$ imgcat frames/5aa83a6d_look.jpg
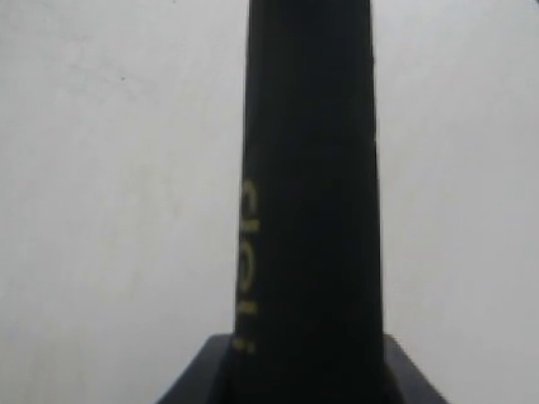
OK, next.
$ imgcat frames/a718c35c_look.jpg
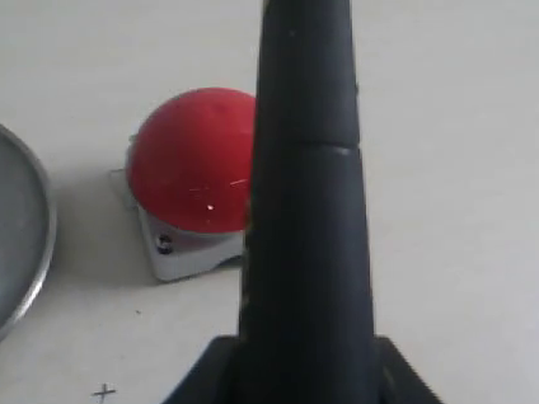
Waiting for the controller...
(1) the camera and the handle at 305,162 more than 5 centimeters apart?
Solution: yep
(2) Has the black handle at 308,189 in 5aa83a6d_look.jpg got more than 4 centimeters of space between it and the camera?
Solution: yep
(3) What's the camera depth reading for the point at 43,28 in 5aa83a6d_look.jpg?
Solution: 23.3 centimeters
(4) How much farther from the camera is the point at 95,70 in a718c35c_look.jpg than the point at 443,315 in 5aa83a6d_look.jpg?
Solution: 18.3 centimeters
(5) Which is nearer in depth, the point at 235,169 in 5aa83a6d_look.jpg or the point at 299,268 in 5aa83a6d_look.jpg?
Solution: the point at 299,268 in 5aa83a6d_look.jpg
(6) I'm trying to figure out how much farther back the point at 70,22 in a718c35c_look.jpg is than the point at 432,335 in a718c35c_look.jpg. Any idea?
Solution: 13.2 centimeters
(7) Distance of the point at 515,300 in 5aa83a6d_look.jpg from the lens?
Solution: 25.8 centimeters
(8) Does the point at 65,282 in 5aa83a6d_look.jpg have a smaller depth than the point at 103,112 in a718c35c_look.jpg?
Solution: yep
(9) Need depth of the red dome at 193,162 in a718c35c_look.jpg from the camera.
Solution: 30.2 centimeters
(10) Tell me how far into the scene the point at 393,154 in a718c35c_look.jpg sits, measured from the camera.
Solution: 41.2 centimeters
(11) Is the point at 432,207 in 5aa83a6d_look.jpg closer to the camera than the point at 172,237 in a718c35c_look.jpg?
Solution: yep
